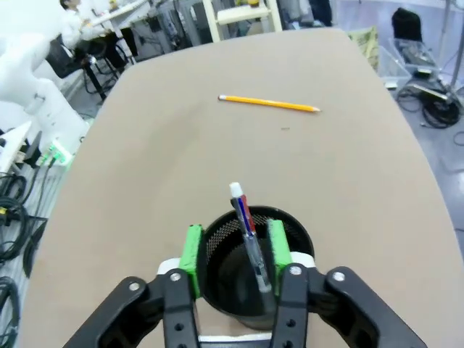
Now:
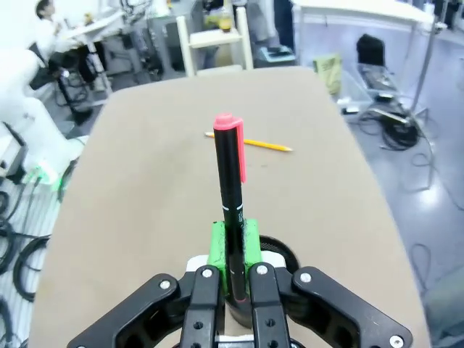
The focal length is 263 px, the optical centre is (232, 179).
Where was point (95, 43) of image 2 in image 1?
[122, 29]
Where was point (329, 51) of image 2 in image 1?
[364, 26]
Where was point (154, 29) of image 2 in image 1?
[181, 11]
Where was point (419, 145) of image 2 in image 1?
[461, 123]
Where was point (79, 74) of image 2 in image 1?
[107, 60]
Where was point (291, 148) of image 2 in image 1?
[319, 108]
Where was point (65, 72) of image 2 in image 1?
[92, 58]
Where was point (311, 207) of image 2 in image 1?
[343, 177]
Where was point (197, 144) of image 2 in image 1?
[210, 109]
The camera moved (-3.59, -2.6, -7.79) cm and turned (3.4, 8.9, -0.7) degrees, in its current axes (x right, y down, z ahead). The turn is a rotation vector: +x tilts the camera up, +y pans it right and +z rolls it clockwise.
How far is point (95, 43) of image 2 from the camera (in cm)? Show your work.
In image 1: (122, 29)
Lens distortion: too large to triangulate
Depth ≈ 227.2 cm
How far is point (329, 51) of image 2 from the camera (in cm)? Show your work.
In image 1: (364, 26)
Lens distortion: too large to triangulate
Depth ≈ 276.5 cm
